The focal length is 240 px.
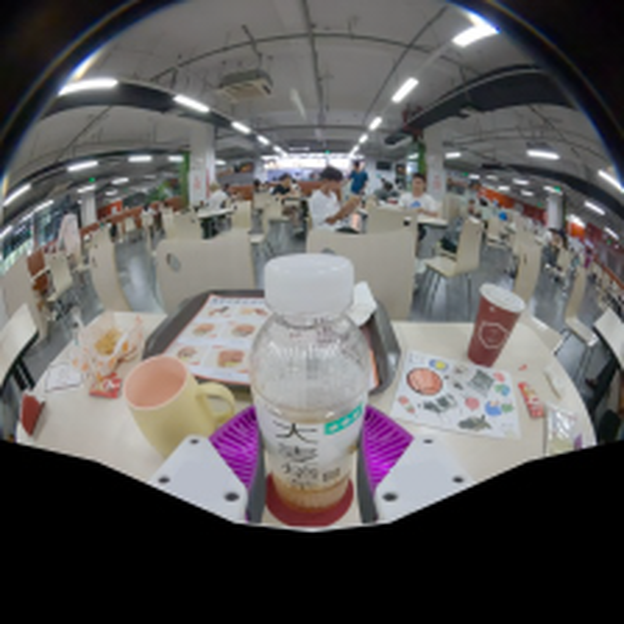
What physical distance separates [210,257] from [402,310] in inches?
25.26

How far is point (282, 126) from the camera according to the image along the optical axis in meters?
5.48

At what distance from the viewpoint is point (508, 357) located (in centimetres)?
34.8

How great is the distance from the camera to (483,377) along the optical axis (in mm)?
318

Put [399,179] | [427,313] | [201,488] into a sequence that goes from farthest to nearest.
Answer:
[399,179], [427,313], [201,488]

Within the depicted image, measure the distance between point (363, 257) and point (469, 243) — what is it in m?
1.39

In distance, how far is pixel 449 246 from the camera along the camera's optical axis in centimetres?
227.9

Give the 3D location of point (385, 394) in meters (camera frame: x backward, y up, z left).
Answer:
(-0.312, -0.114, -0.101)

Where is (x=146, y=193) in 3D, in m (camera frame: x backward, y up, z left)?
(-5.574, 3.682, 5.200)

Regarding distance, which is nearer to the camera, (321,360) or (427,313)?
(321,360)

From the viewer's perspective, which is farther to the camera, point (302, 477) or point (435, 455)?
point (302, 477)

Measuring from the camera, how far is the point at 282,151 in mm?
6596

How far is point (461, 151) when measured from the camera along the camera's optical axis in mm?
5118

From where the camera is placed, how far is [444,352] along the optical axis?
15.08 inches

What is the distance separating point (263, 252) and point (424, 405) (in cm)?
361.1

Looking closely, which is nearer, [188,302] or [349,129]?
[188,302]

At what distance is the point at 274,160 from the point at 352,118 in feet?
9.58

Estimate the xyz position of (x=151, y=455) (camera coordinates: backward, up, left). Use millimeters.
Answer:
(-205, -176, 196)

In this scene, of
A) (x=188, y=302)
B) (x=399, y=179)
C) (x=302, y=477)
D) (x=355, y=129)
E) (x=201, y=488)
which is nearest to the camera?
(x=201, y=488)

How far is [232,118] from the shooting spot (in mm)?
4261

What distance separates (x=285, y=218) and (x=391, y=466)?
4028 mm

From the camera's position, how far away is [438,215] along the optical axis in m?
2.47

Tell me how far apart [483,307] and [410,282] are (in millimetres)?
445
